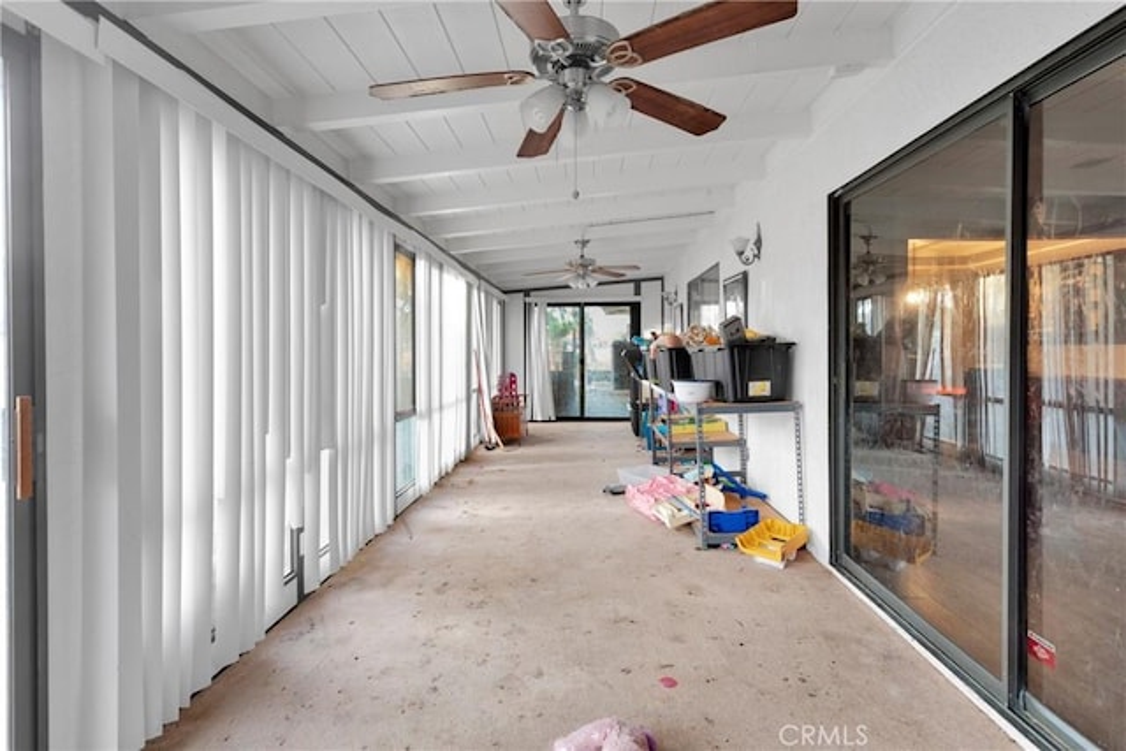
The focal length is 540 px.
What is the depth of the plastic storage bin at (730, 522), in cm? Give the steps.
Opposite edges: (707, 523), (759, 518)
True span ≈ 32.8 cm
Span in the image = √((759 − 707)² + (523 − 518)²) = 52 px
Depth = focal length × true span / span in the image = 540 × 32.8 / 52 = 340.6 cm
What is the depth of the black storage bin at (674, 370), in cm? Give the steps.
Opposite edges: (669, 347), (669, 390)
True span ≈ 34.0 cm
Span in the image = 390 − 347 = 43 px
Depth = focal length × true span / span in the image = 540 × 34.0 / 43 = 427.0 cm
